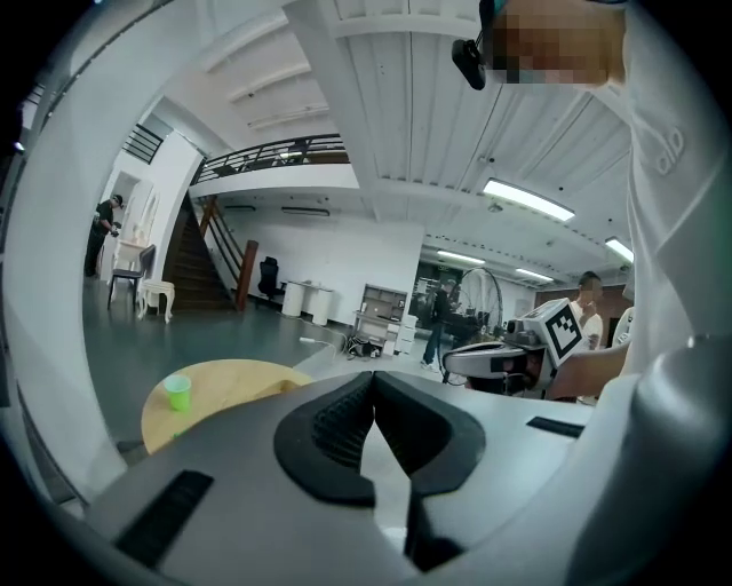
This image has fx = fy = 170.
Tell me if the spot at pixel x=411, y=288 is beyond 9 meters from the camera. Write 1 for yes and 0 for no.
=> 0
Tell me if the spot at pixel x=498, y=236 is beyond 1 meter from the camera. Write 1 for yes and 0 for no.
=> 1
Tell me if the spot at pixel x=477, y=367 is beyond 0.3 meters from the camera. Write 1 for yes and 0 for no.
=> 0
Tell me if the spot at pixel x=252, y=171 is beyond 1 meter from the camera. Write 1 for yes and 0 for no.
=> 1
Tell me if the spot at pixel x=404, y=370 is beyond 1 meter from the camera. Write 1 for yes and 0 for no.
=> 1
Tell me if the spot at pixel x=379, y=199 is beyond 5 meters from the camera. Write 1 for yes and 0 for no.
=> 0
